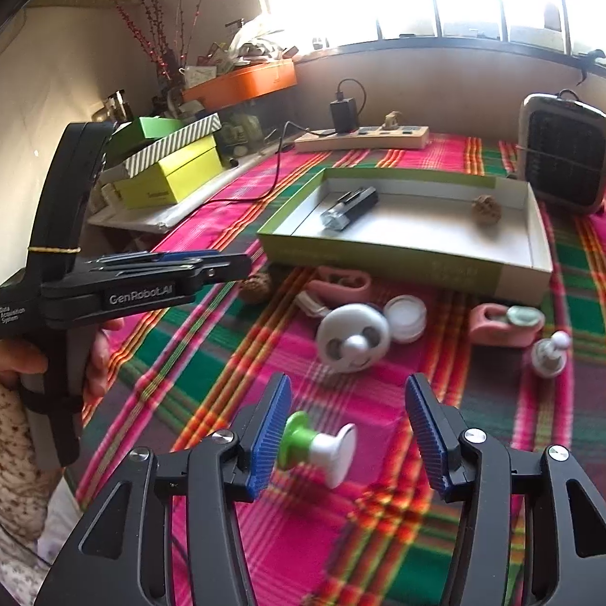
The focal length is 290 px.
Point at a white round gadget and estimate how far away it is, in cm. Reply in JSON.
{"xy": [354, 343], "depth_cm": 16.9}
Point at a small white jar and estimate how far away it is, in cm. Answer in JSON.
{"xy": [406, 318], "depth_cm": 18.3}
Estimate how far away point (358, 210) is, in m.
0.293
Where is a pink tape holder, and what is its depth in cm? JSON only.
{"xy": [505, 324], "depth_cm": 16.1}
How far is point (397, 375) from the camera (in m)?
0.175
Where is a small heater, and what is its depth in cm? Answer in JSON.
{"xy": [565, 153], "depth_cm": 22.0}
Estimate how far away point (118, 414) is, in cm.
18.1
